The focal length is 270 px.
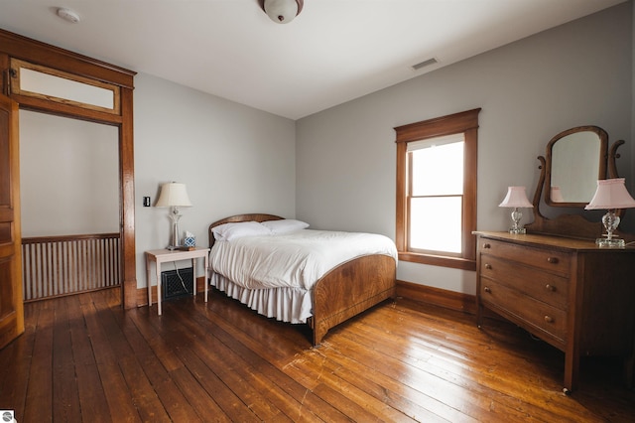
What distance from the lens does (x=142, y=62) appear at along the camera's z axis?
9.66 ft

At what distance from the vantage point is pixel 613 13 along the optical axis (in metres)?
2.15

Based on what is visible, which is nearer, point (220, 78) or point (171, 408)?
point (171, 408)

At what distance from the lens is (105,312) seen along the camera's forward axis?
2.98m

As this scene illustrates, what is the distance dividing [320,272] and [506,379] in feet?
4.83

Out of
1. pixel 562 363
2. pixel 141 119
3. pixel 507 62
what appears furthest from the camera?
pixel 141 119

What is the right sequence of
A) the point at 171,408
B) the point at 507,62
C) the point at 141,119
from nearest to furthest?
1. the point at 171,408
2. the point at 507,62
3. the point at 141,119

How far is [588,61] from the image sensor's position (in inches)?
88.9

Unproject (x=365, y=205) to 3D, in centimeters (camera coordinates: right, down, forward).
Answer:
(70, -9, 389)

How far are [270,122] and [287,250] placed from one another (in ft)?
9.19

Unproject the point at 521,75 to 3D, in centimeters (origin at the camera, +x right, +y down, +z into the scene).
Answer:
(198, -132, 260)

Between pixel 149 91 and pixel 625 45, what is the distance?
4.59 metres

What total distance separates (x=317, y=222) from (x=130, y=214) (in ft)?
8.62

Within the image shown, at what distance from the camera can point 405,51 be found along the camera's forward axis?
108 inches

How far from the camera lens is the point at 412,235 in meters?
3.49

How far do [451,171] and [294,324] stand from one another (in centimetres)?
247

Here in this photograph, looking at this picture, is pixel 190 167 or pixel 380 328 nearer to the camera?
pixel 380 328

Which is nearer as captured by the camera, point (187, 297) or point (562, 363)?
point (562, 363)

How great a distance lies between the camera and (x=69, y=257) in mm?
3740

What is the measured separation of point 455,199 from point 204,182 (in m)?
3.25

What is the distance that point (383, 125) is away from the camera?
3664 mm

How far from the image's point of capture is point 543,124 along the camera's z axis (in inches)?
98.0

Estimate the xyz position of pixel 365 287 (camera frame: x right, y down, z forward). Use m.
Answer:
(0.51, 0.80, 2.82)
